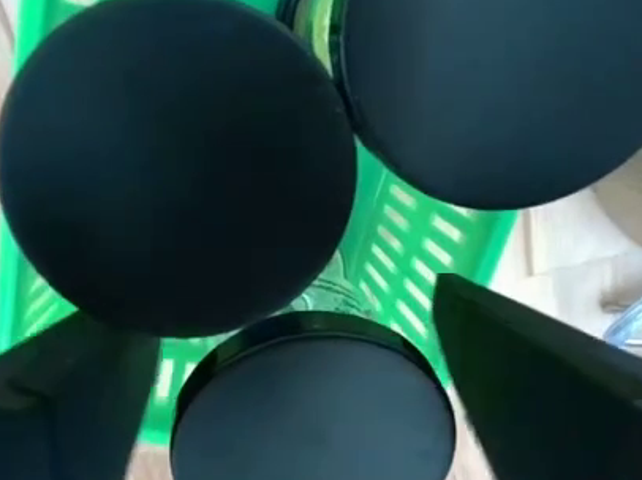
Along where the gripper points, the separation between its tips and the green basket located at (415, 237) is 4 cm.
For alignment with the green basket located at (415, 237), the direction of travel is right.
